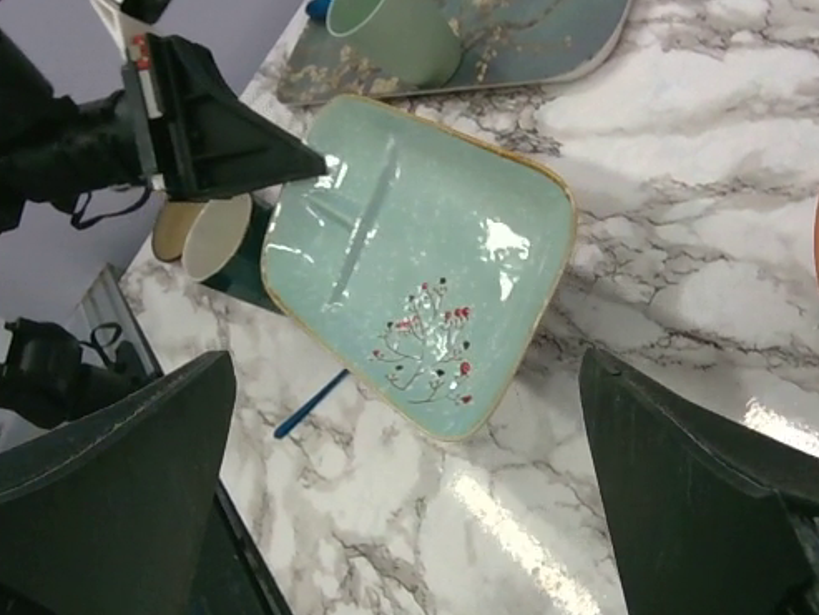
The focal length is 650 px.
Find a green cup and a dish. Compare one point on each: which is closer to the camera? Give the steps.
Green cup: pixel (381, 10), depth ≈ 50.3 cm
Dish: pixel (417, 258), depth ≈ 34.7 cm
Comparison: 34.7 < 50.3
Closer: dish
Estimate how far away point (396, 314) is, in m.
0.35
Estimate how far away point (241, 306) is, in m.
0.66
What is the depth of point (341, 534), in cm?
45.8
